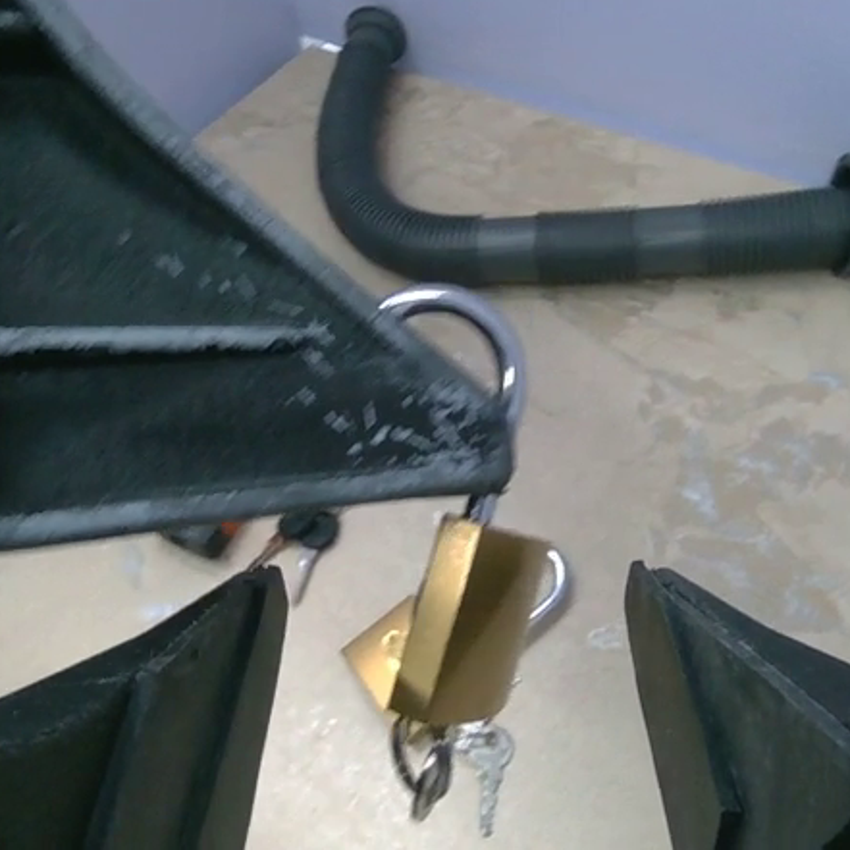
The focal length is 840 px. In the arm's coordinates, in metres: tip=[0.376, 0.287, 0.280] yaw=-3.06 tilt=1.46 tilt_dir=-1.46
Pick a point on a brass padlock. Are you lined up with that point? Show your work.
Brass padlock: at (469, 604)
Going straight down, the gripper lands at: (454, 603)
Error right in the picture ≈ 0.006 m
Error up in the picture ≈ -0.010 m
Picture right, in the arm's axes = (cos(yaw), sin(yaw)) = (cos(-3.06), sin(-3.06)) = (-0.997, -0.082)
Picture up, in the arm's axes = (-sin(yaw), cos(yaw)) = (0.082, -0.997)
Move = error right × picture right + error up × picture up = 0.006 × (-0.997, -0.082) + (-0.010) × (0.082, -0.997) = (-0.007, 0.009) m
Goal = tip + move = (0.376, 0.287) + (-0.007, 0.009) = (0.369, 0.296) m
Distance to move = √((-0.007)² + 0.009²) = 0.011 m
Lined up (within 0.02 m)? 0.011 < 0.02, so yes
